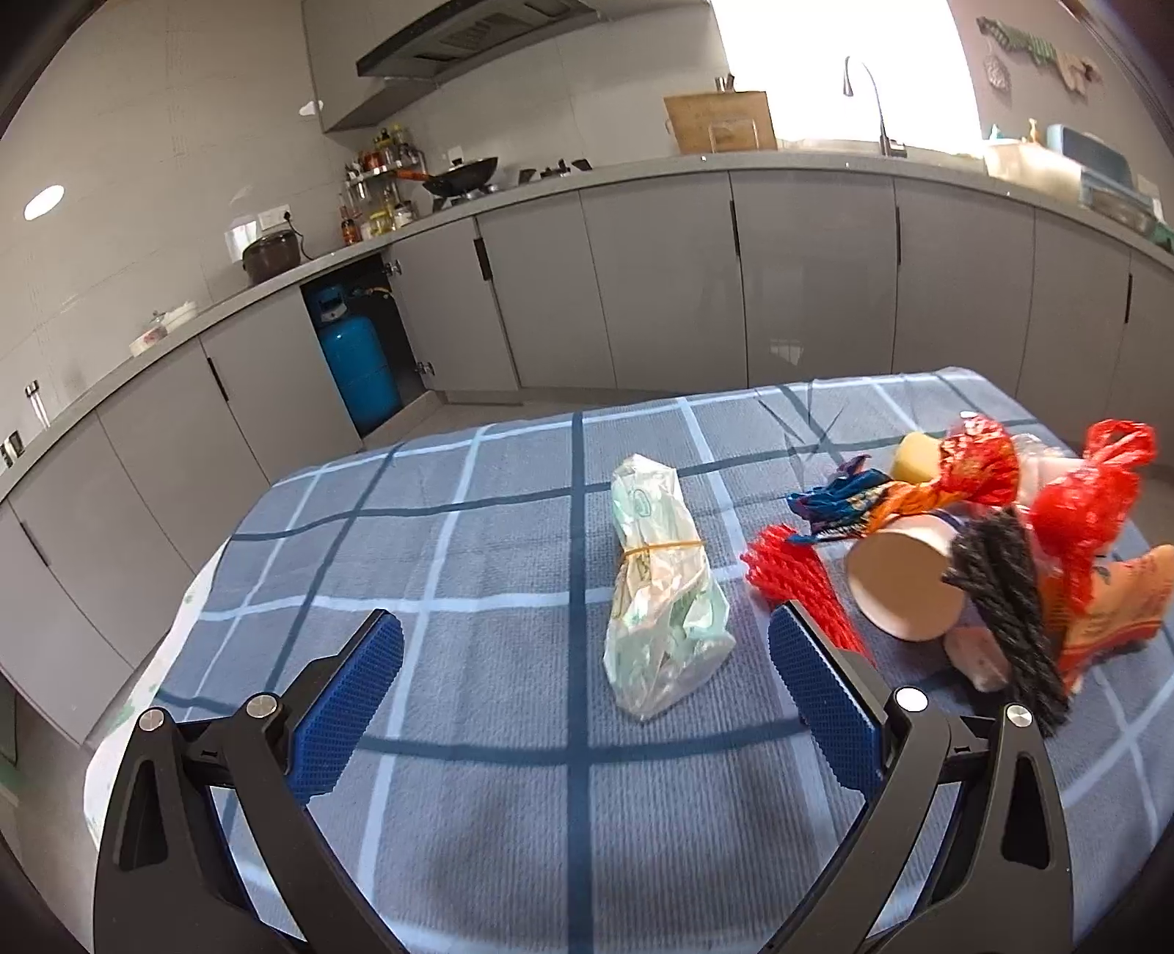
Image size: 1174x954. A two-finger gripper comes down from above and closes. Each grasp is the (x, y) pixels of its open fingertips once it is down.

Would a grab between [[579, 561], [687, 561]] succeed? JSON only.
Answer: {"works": false, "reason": "finger_hits_object"}

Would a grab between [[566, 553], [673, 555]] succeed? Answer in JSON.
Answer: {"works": false, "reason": "finger_hits_object"}

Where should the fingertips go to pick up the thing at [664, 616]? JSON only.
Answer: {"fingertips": [[598, 597], [723, 570]]}

